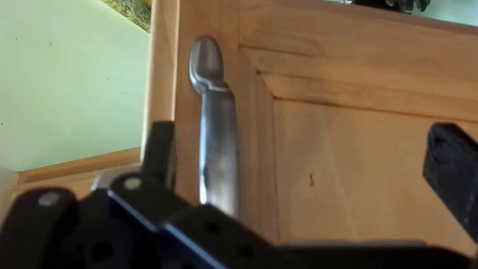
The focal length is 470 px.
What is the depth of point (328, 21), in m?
0.235
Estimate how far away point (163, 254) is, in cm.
9.6
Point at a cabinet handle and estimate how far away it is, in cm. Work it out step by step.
Location: (218, 145)
Edges: (199, 129), (237, 126)
Span in pixels = sqrt((237 - 199)**2 + (129 - 126)**2) = 38 px
True span ~ 1.4 cm
Distance from the camera = focal length * true span / span in pixels = 470 * 1.4 / 38 = 17.3 cm
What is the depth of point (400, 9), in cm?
63.7
